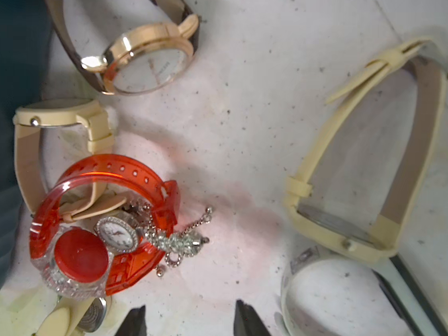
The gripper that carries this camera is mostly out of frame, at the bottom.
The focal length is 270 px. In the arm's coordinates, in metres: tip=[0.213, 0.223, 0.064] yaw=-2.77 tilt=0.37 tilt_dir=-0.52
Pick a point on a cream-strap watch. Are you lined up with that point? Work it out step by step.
Cream-strap watch: at (418, 56)
Going straight down, the gripper lands at: (212, 251)
Error right in the image ≈ 0.076 m
Error up in the image ≈ 0.088 m
Image right, in the arm's axes = (cos(yaw), sin(yaw)) = (cos(-2.77), sin(-2.77)) = (-0.932, -0.363)
Image up, in the arm's axes = (-sin(yaw), cos(yaw)) = (0.363, -0.932)
Move = error right × image right + error up × image up = 0.076 × (-0.932, -0.363) + 0.088 × (0.363, -0.932) = (-0.039, -0.110) m
New position = tip + move = (0.213, 0.223) + (-0.039, -0.110) = (0.174, 0.113) m
Distance to move = √((-0.039)² + (-0.110)²) = 0.117 m
Lined up (within 0.02 m)? 0.117 ≥ 0.02, so no
